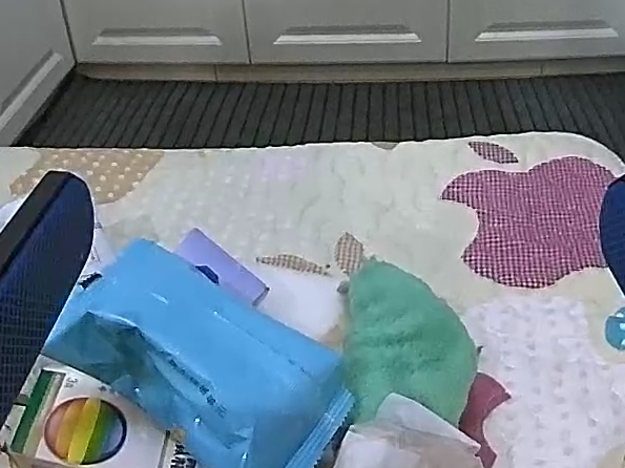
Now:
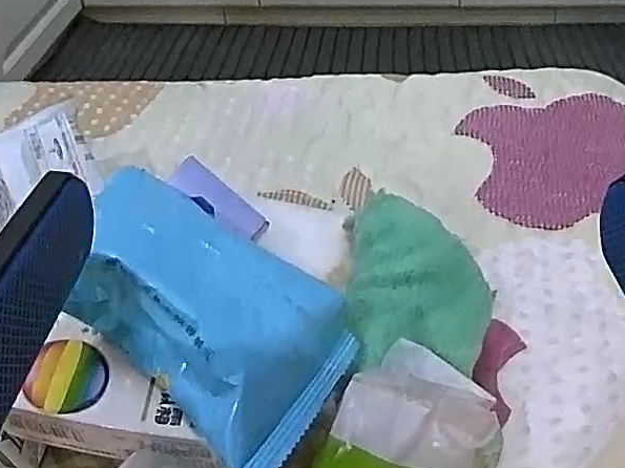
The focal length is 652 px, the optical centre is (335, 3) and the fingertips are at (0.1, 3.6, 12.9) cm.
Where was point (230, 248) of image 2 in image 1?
[235, 314]
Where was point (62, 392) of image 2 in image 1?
[83, 446]
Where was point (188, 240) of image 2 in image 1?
[198, 308]
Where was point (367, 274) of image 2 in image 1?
[361, 335]
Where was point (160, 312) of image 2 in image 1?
[176, 374]
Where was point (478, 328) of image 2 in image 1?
[464, 382]
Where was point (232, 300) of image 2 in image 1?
[239, 361]
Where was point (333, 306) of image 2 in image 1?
[331, 366]
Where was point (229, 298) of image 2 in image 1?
[236, 359]
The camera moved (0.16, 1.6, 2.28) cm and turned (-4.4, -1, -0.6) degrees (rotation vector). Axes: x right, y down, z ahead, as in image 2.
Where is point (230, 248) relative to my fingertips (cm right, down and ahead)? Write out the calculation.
Match in image 1: (235, 314)
Lens distortion: too large to triangulate
Depth by eye: about 21.8 cm
Right of the camera: about -3.7 cm
Down from the camera: about 8.7 cm
From the fingertips = (right, down, depth) - fingertips = (-3.7, 8.7, 21.8) - (0.1, 3.6, 12.9) = (-3.8, 5.1, 8.9) cm
Would the fingertips close on that exact spot? no
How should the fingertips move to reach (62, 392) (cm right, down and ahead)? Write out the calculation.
Match in image 1: (83, 446)
Lens distortion: too large to triangulate
Depth by eye: about 18.2 cm
Right of the camera: about -9.5 cm
Down from the camera: about 13.5 cm
From the fingertips = (right, down, depth) - fingertips = (-9.5, 13.5, 18.2) - (0.1, 3.6, 12.9) = (-9.6, 9.9, 5.3) cm
Would the fingertips close on that exact spot? no
